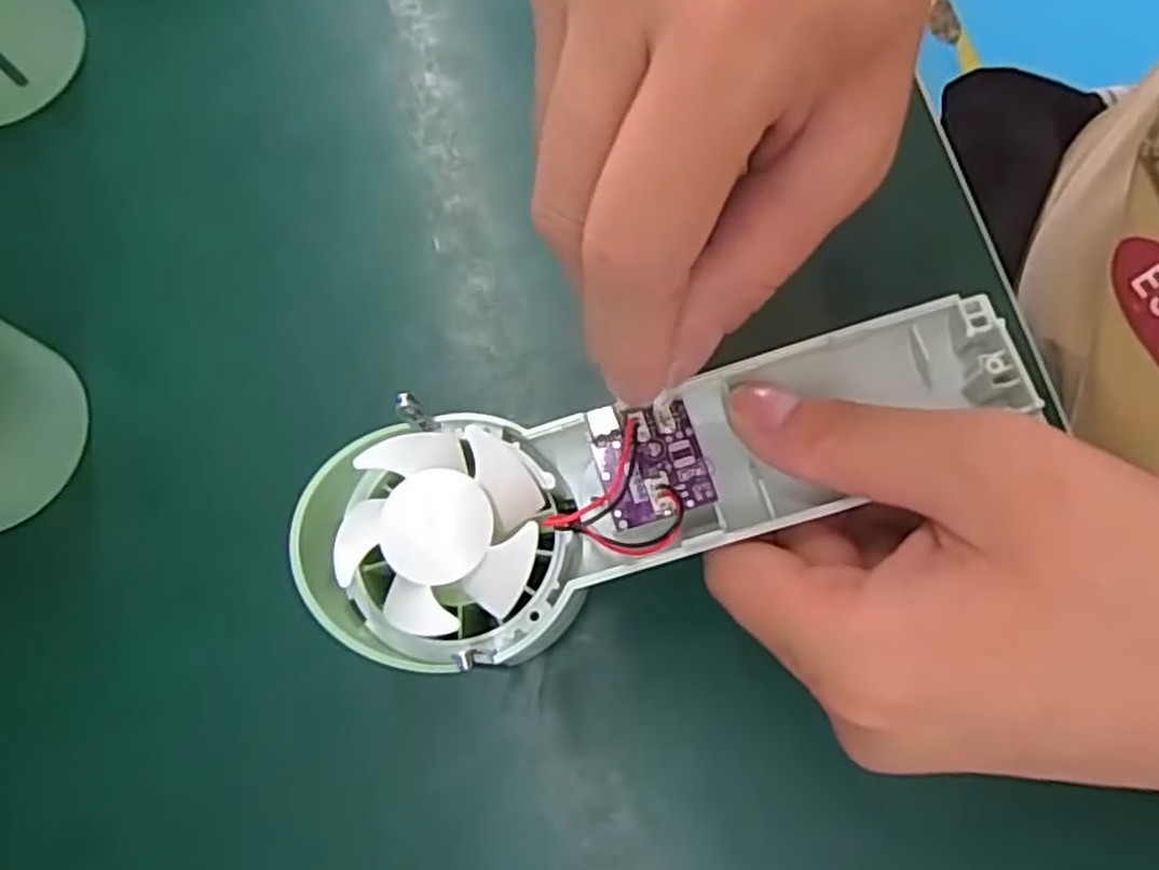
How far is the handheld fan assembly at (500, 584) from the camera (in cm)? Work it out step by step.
Endpoints: (290, 544), (1044, 408)
Physical size ≈ 18.6 cm
Size in pixels = sqrt((1044 - 290)^2 + (544 - 408)^2) = 766 px
Focal length ≈ 820 px
Distance = focal length * physical size / size in pixels = 820 * 18.6 / 766 = 19.9 cm
